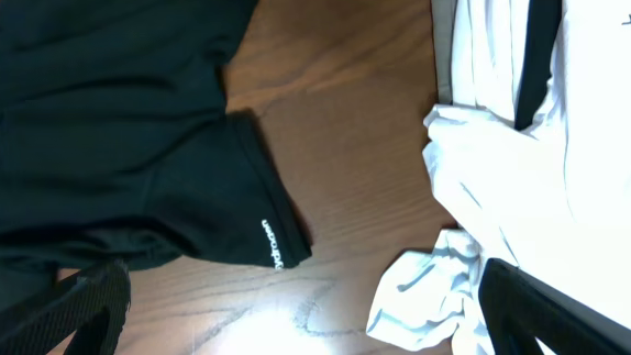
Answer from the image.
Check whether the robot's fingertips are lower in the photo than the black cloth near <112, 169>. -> Yep.
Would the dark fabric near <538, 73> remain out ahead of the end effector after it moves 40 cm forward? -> nope
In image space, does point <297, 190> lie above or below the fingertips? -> In the photo, point <297, 190> is above the fingertips.
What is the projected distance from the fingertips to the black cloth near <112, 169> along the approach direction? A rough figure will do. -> About 24 cm, forward only.
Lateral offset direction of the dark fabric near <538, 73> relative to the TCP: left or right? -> Right, no doubt.
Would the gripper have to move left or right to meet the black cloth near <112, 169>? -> I'd say left.
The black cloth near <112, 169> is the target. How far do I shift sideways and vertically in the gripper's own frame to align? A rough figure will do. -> You'd move 19 cm left and 9 cm down.
